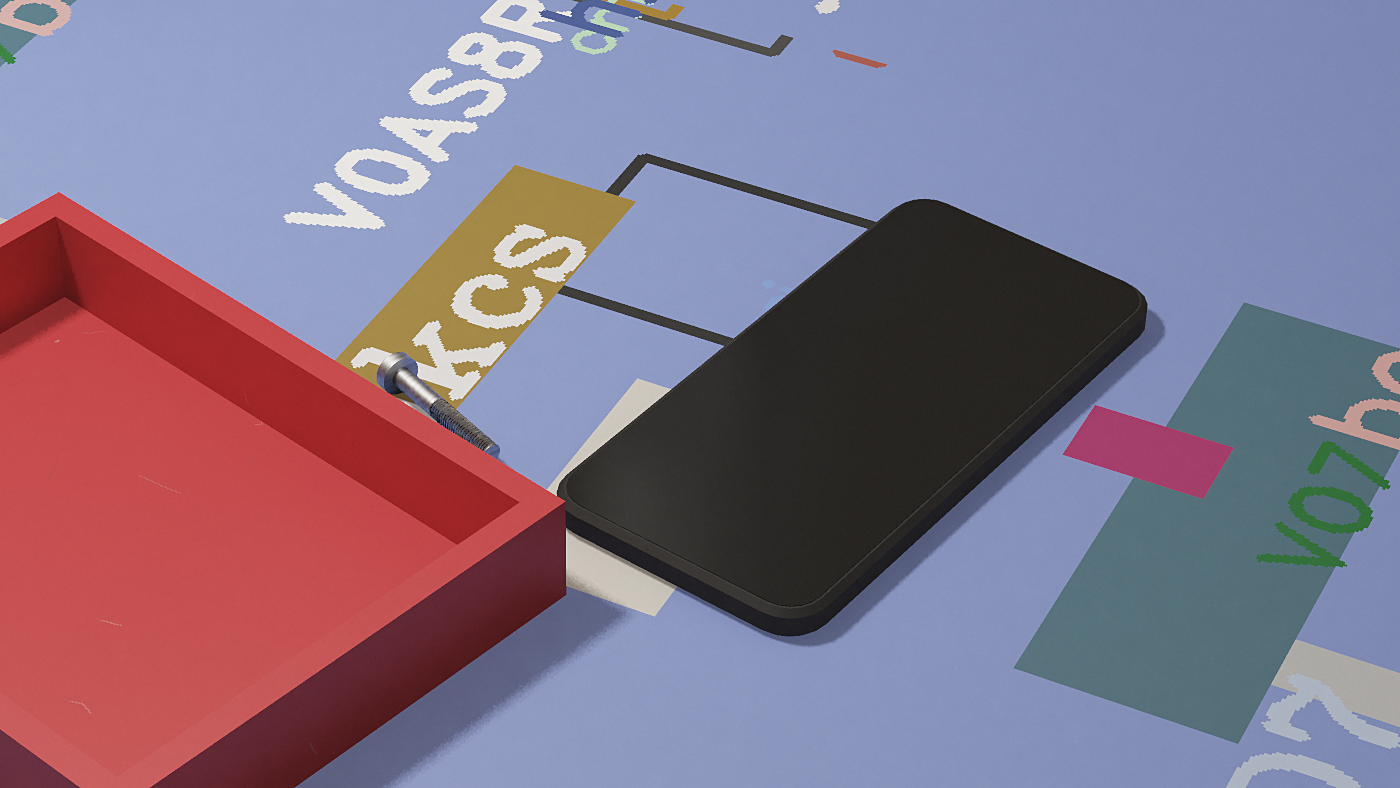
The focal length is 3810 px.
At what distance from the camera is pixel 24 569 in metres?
0.812

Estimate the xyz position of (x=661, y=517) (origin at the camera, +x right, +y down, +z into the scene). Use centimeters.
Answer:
(-0.8, 2.7, 82.1)

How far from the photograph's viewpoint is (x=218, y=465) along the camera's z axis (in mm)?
840

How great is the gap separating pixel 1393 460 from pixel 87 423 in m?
0.292

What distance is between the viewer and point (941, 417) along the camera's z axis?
2.785 feet

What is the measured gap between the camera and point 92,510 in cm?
82.8

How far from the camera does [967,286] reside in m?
0.887

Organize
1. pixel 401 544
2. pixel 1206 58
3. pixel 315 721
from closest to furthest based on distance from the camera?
pixel 315 721 → pixel 401 544 → pixel 1206 58

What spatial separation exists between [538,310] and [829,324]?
6.9cm

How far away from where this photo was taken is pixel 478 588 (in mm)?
786

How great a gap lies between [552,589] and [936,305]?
12.8 centimetres

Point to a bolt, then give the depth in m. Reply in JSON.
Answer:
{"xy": [407, 382], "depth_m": 0.858}

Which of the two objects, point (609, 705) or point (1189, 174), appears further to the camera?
point (1189, 174)

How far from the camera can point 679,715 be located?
2.575 feet

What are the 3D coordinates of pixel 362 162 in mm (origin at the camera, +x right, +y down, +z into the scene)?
(-83, -57, 936)

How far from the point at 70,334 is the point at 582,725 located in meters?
0.173

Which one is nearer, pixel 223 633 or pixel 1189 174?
pixel 223 633

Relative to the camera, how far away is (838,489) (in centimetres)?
82.9
